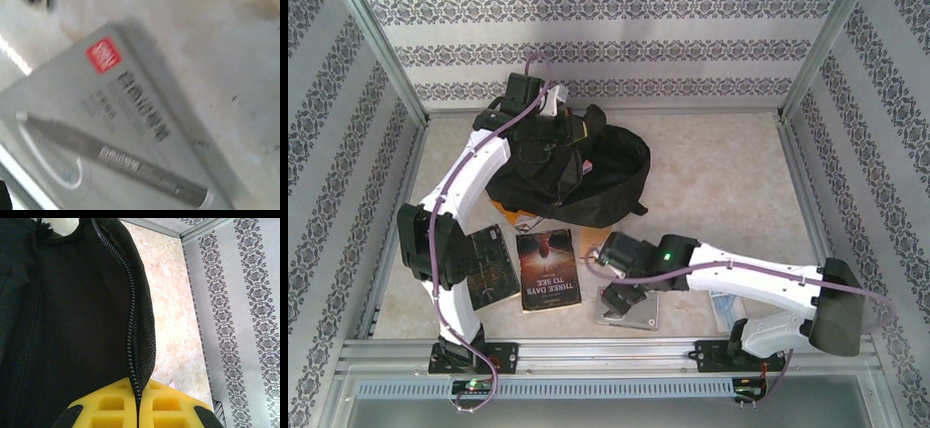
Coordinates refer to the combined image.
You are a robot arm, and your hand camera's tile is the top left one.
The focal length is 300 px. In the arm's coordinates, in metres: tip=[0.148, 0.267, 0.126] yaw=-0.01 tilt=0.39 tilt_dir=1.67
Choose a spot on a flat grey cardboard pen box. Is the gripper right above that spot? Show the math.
Flat grey cardboard pen box: pixel (122, 147)
Going straight down, the gripper lands at: (152, 133)
Offset right in the image ≈ -0.017 m
Offset up in the image ≈ -0.007 m
Image right, in the arm's axes = (cos(yaw), sin(yaw)) = (cos(-0.01), sin(-0.01)) = (1.000, -0.010)
Image up, in the arm's axes = (-sin(yaw), cos(yaw)) = (0.010, 1.000)
Move = offset right × image right + offset up × image up = -0.017 × (1.000, -0.010) + (-0.007) × (0.010, 1.000) = (-0.017, -0.007) m
New position = tip + move = (0.148, 0.267) + (-0.017, -0.007) = (0.131, 0.260) m
Distance to move = √((-0.017)² + (-0.007)²) = 0.018 m
Lined up (within 0.02 m)? 0.018 < 0.02, so yes
